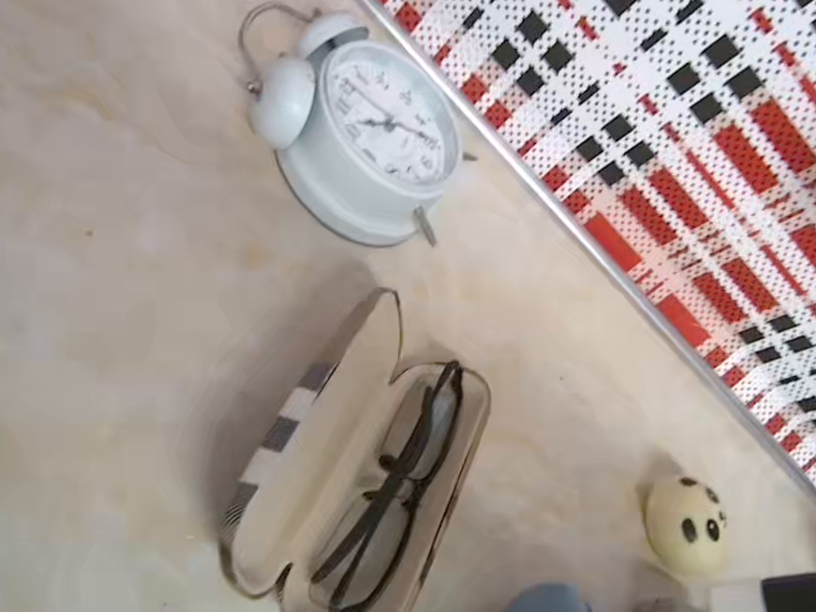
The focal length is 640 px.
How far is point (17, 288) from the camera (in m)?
0.27
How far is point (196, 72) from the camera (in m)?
0.37
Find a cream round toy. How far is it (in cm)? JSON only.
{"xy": [687, 522], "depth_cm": 46.1}
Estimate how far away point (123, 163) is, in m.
0.32
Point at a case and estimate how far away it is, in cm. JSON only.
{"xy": [322, 439], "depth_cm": 31.7}
